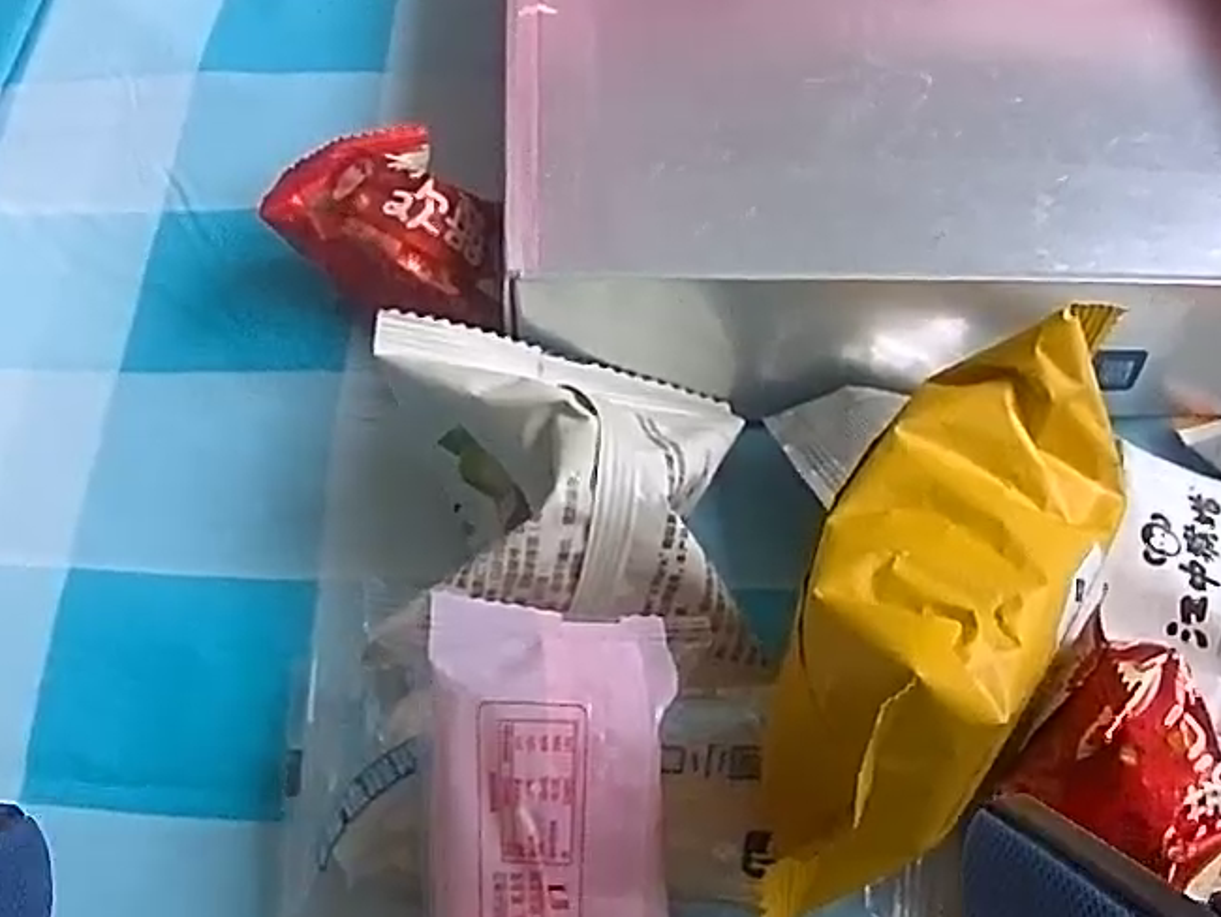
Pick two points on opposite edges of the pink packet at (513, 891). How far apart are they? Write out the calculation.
Actual size: about 3.6 cm
Edges: (431, 891), (664, 891)
Size in the image = 664 - 431 = 233 px
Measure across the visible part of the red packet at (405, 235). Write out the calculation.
Actual size: about 3.5 cm
Edges: (349, 297), (454, 184)
Size in the image = sqrt((454 - 349)^2 + (297 - 184)^2) = 154 px
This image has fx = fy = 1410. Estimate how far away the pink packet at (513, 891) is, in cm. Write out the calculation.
Distance = focal length * actual size / size in the image = 1410 * 3.6 / 233 = 21.8 cm
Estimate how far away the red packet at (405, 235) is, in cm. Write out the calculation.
Distance = focal length * actual size / size in the image = 1410 * 3.5 / 154 = 32.0 cm
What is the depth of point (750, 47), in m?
0.398
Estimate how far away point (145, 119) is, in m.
0.384
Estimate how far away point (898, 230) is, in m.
0.348
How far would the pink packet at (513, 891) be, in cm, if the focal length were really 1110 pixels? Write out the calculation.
Distance = focal length * actual size / size in the image = 1110 * 3.6 / 233 = 17.2 cm
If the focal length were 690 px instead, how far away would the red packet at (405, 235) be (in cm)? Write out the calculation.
Distance = focal length * actual size / size in the image = 690 * 3.5 / 154 = 15.7 cm
